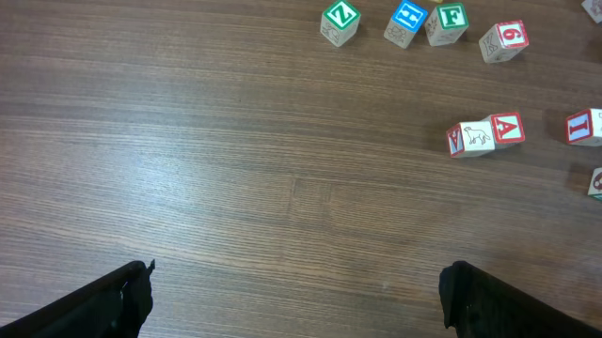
From the lens, the cube at (505, 129) is about 29.1 centimeters away.
Looking through the camera, the surface at (239, 71) is about 33.7 centimeters away.
From the lens, the surface at (179, 309) is about 28.7 centimeters away.
From where the picture was taken, the surface at (359, 82) is about 33.4 centimeters away.
